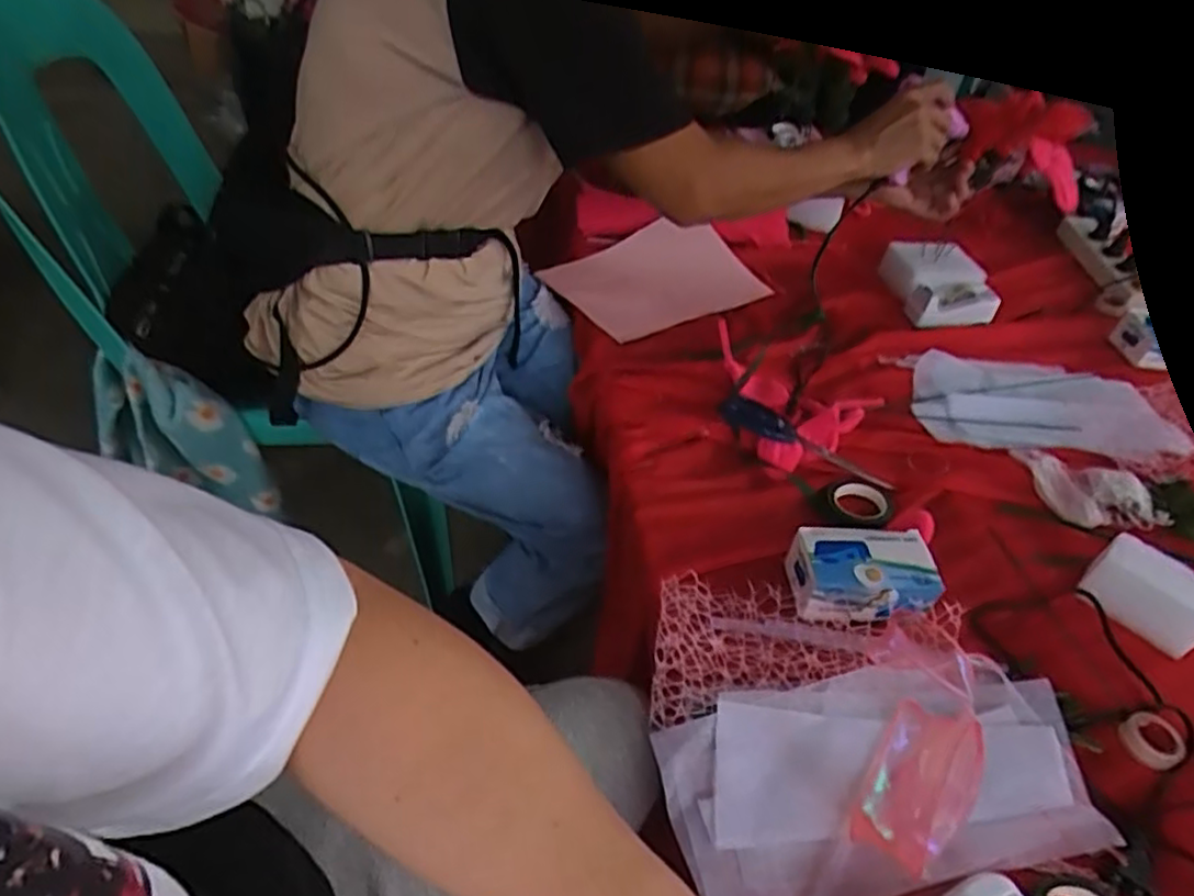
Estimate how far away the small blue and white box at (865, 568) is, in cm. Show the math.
Endpoints: (786, 572), (941, 577)
Physical span ≈ 12.6 cm
Apparent span = √((941 - 786)² + (577 - 572)²) = 155 px
Focal length ≈ 740 px
Depth = focal length × physical span / apparent span = 740 × 12.6 / 155 = 60.2 cm
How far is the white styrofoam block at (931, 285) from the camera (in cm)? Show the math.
Endpoints: (880, 275), (986, 275)
Physical span ≈ 13.7 cm
Apparent span = 986 - 880 = 106 px
Depth = focal length × physical span / apparent span = 740 × 13.7 / 106 = 95.6 cm
